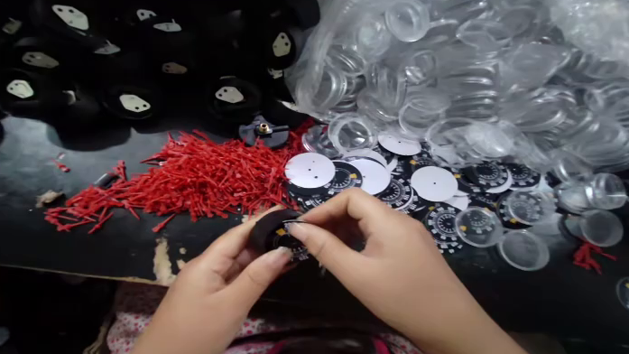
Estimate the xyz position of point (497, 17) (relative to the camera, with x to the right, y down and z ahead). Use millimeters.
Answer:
(180, -214, 305)

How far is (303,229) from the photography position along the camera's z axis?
18.8 centimetres

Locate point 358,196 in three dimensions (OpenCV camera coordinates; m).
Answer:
(0.027, 0.016, 0.183)

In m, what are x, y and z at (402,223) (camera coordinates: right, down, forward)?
(0.048, 0.035, 0.170)

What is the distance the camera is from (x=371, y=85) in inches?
11.40

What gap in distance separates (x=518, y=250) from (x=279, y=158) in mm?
256

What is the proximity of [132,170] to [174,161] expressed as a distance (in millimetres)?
44

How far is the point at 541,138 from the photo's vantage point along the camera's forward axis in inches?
13.39

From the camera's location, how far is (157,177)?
237 millimetres

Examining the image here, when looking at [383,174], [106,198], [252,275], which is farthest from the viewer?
[383,174]

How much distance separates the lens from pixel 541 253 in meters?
0.30

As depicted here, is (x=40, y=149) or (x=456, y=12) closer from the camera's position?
(x=40, y=149)

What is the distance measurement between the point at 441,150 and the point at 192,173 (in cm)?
24.4

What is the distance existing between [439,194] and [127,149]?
0.30 metres

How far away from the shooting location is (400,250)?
16.2 centimetres

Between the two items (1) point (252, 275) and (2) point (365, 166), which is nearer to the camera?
(1) point (252, 275)

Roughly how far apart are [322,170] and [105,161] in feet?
0.65

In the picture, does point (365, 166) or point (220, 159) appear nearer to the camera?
point (220, 159)

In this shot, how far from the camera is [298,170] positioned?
26.8cm

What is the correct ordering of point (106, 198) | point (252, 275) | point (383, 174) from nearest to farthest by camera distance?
1. point (252, 275)
2. point (106, 198)
3. point (383, 174)

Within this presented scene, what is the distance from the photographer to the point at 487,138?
0.30 m

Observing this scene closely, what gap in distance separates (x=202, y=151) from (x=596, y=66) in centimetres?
44.0

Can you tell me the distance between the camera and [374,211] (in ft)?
0.57
